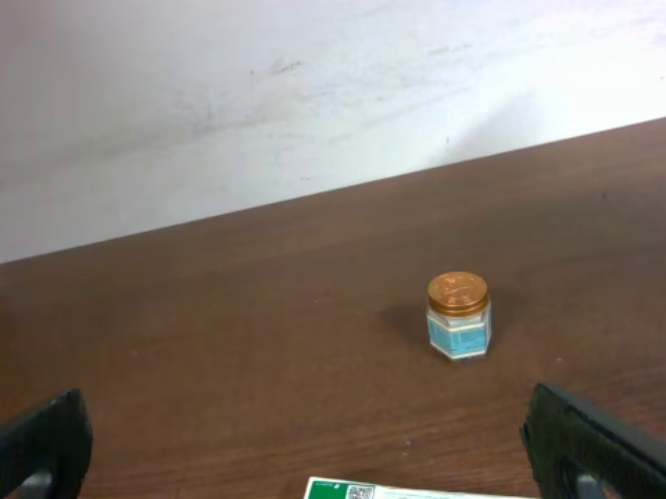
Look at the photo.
(1) Depth reading at the spot at x=464, y=427, in cm?
Solution: 27.8 centimetres
(2) Depth reading at the spot at x=612, y=78, in cm?
Solution: 57.7 centimetres
(3) Depth reading at the spot at x=146, y=416, in cm?
Solution: 33.5 centimetres
